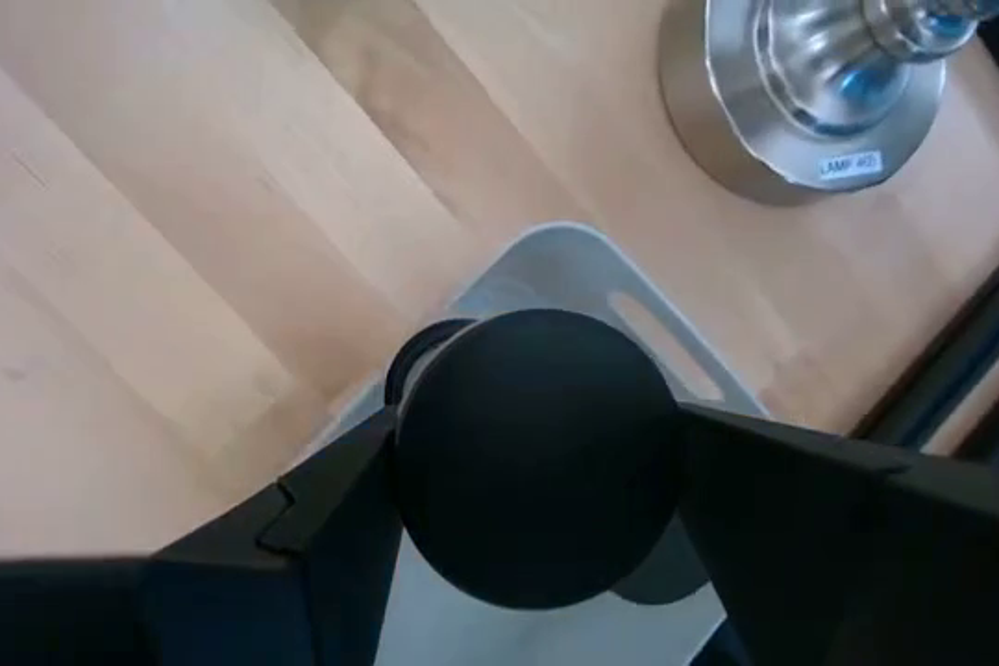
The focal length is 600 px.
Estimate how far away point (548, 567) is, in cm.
9.1
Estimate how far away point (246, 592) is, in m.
0.05
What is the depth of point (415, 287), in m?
0.26
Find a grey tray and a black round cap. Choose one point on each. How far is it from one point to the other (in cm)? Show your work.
Grey tray: at (563, 261), depth: about 20.4 cm
Black round cap: at (535, 454), depth: about 9.1 cm
Gap across the image: about 4.6 cm
Depth gap = 20.4 - 9.1 = 11.3 cm
Total distance = sqrt(gap across the image^2 + depth gap^2) = sqrt(4.6^2 + 11.3^2) = 12.2 cm
